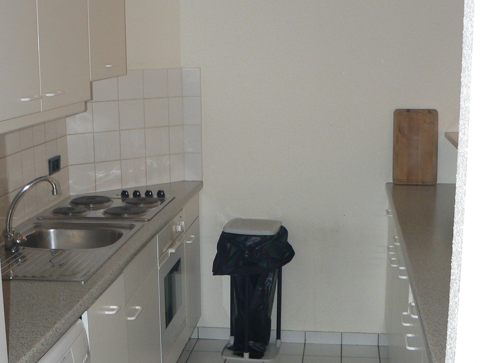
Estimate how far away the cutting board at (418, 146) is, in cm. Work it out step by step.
Edges: (415, 108), (414, 184)
True size ≈ 38.9 cm
Size in pixels = √((415 − 414)² + (184 − 108)²) = 76 px
Focal length ≈ 810 px
Depth = focal length × true size / size in pixels = 810 × 38.9 / 76 = 414.6 cm
